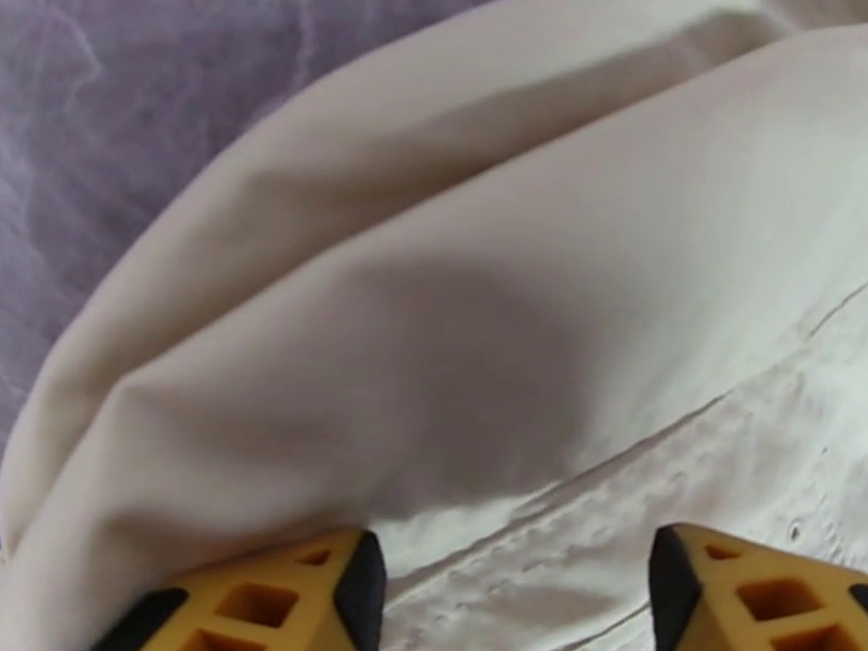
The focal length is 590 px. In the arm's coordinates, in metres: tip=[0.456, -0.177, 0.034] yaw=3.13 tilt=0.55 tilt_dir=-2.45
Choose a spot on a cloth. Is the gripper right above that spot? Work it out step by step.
Cloth: at (564, 288)
Spot straight below the gripper: (501, 515)
Offset right in the picture ≈ 0.003 m
Offset up in the picture ≈ 0.046 m
Picture right, in the arm's axes = (cos(yaw), sin(yaw)) = (cos(3.13), sin(3.13)) = (-1.000, 0.012)
Picture up, in the arm's axes = (-sin(yaw), cos(yaw)) = (-0.012, -1.000)
Move = offset right × picture right + offset up × picture up = 0.003 × (-1.000, 0.012) + 0.046 × (-0.012, -1.000) = (-0.004, -0.046) m
Goal = tip + move = (0.456, -0.177) + (-0.004, -0.046) = (0.452, -0.223) m
Length of the move = √((-0.004)² + (-0.046)²) = 0.046 m
Lined up (within 0.02 m)? 0.046 ≥ 0.02, so no
